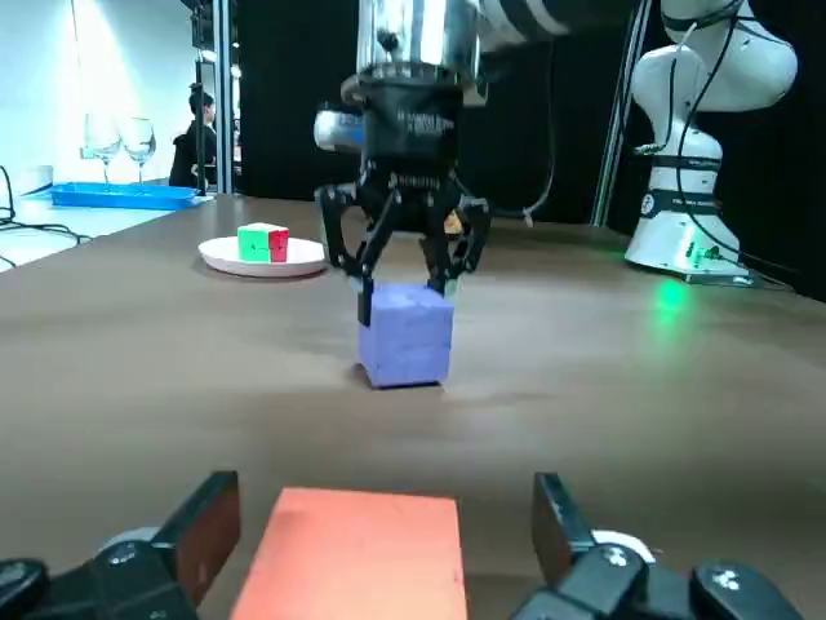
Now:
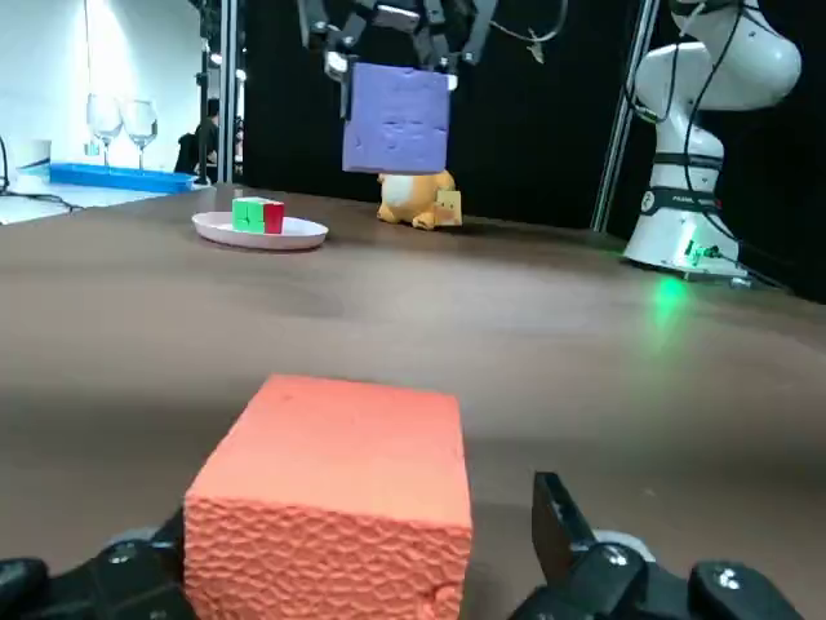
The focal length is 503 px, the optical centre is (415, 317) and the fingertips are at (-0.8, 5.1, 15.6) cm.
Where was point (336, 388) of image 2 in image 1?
[346, 500]
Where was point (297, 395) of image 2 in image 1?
[313, 514]
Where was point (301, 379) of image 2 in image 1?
[315, 492]
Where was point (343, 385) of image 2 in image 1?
[353, 496]
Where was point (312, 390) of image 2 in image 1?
[326, 506]
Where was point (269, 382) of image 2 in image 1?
[285, 497]
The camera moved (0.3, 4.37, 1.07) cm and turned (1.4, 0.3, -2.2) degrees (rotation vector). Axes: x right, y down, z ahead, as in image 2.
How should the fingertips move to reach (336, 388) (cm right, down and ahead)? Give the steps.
Same point in image 1: (346, 500)
Lens distortion: small
Without the rotation = (346, 500) rotated by (-1.4, -0.3, 2.2) degrees = (335, 511)
Parallax in y = 511 - 388 = 123 px
Pixels from centre = 511 - 317 = 194 px
Depth = (focal length * move down - pixels from centre * move ahead) / parallax = (503 * 4.37 - 194 * 1.07) / 123 = (2198.11 - 207.58) / 123 = 1990.53 / 123 = 16.2 cm
Right of the camera = (x - centre x) * depth / focal length = (336 - 415) * 16.2 / 503 = -2.5 cm
Down from the camera = (y - centre y) * depth / focal length = (388 - 317) * 16.2 / 503 = 2.3 cm
From the fingertips = (right, down, depth) - fingertips = (-2.5, 2.3, 16.2) - (-0.8, 5.1, 15.6) = (-1.7, -2.8, 0.6) cm
Between the fingers? no
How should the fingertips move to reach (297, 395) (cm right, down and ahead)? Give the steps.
Same point in image 1: (313, 514)
Lens distortion: small
Without the rotation = (313, 514) rotated by (-1.4, -0.3, 2.2) degrees = (301, 524)
Parallax in y = 524 - 395 = 129 px
Pixels from centre = 524 - 317 = 207 px
Depth = (focal length * move down - pixels from centre * move ahead) / parallax = (503 * 4.37 - 207 * 1.07) / 129 = (2198.11 - 221.49) / 129 = 1976.62 / 129 = 15.3 cm
Right of the camera = (x - centre x) * depth / focal length = (297 - 415) * 15.3 / 503 = -3.6 cm
Down from the camera = (y - centre y) * depth / focal length = (395 - 317) * 15.3 / 503 = 2.4 cm
From the fingertips = (right, down, depth) - fingertips = (-3.6, 2.4, 15.3) - (-0.8, 5.1, 15.6) = (-2.8, -2.7, -0.3) cm
Between the fingers? no
